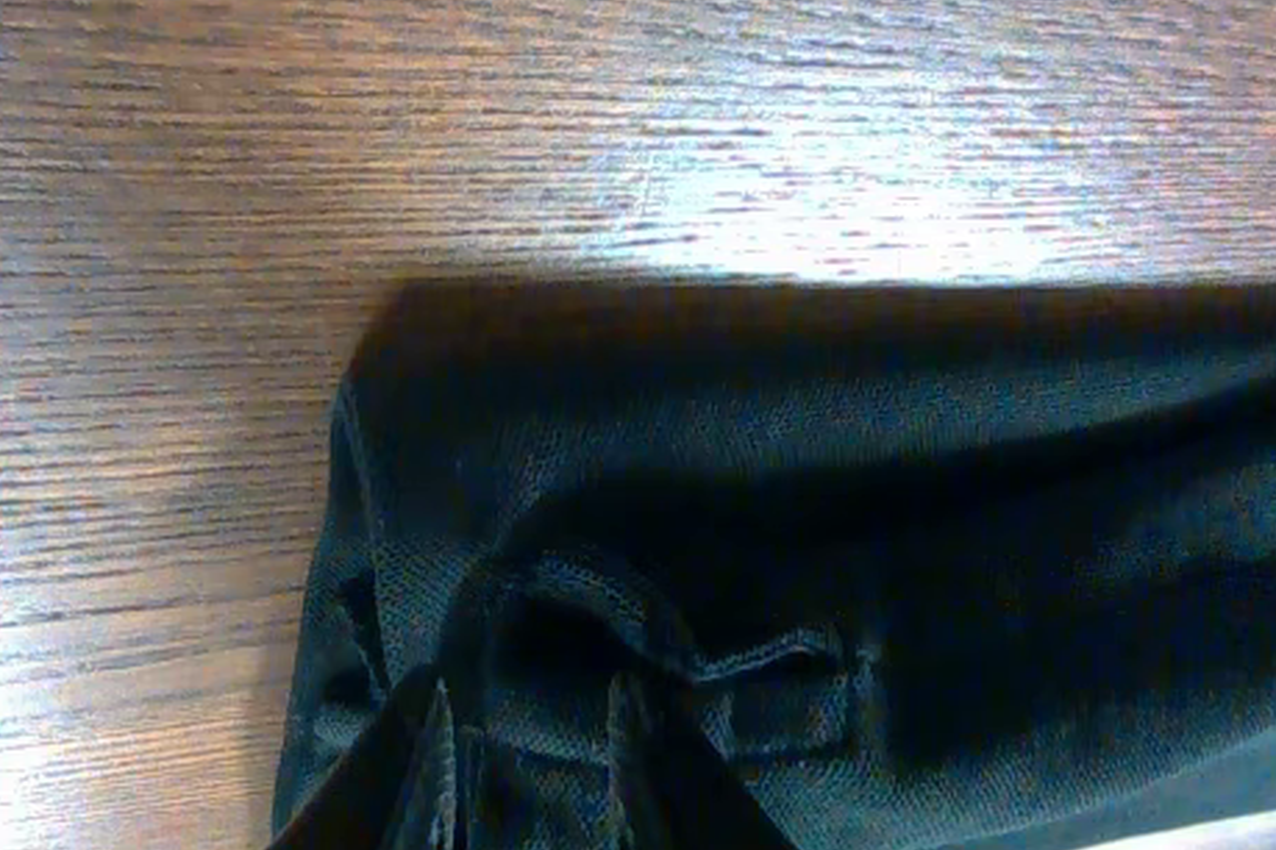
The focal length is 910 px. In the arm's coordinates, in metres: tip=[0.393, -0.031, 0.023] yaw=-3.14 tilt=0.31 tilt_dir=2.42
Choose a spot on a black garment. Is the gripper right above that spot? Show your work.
Black garment: pixel (960, 573)
Where the gripper would land: (494, 563)
Gap right in the picture ≈ 0.073 m
Gap up in the picture ≈ -0.021 m
Picture right, in the arm's axes = (cos(yaw), sin(yaw)) = (cos(-3.14), sin(-3.14)) = (-1.000, -0.002)
Picture up, in the arm's axes = (-sin(yaw), cos(yaw)) = (0.002, -1.000)
Move = gap right * picture right + gap up * picture up = 0.073 * (-1.000, -0.002) + (-0.021) * (0.002, -1.000) = (-0.073, 0.021) m
Target = tip + move = (0.393, -0.031) + (-0.073, 0.021) = (0.320, -0.010) m
Distance to move = sqrt((-0.073)^2 + 0.021^2) = 0.076 m
Lined up (within 0.02 m)? 0.076 >= 0.02, so no
